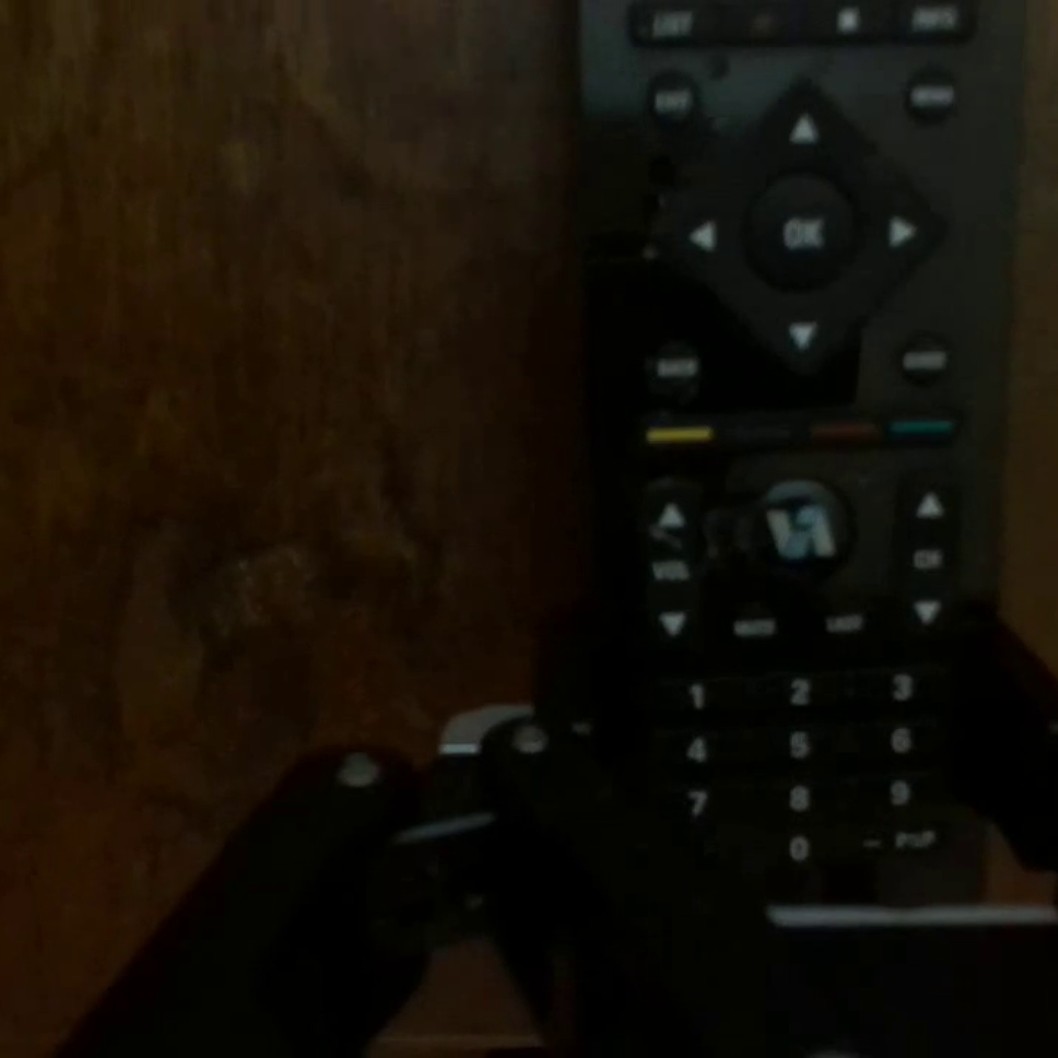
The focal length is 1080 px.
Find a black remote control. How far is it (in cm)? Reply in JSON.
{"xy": [803, 127], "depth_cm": 13.4}
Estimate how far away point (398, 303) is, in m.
0.159
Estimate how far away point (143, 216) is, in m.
0.154
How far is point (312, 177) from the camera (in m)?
0.154
